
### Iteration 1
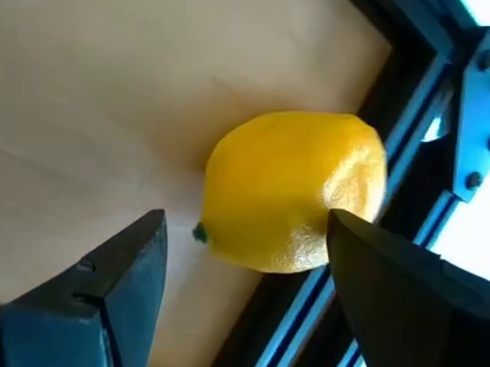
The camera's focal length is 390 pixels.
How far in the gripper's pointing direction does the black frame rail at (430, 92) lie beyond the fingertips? 57 mm
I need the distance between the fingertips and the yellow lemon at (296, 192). 17 mm
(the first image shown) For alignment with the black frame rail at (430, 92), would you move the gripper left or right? Right

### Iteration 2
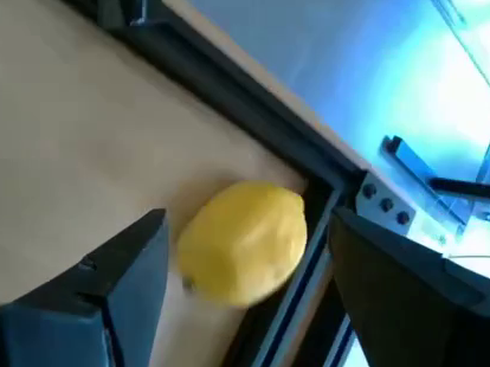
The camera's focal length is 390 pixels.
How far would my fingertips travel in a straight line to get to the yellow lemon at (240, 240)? 66 mm
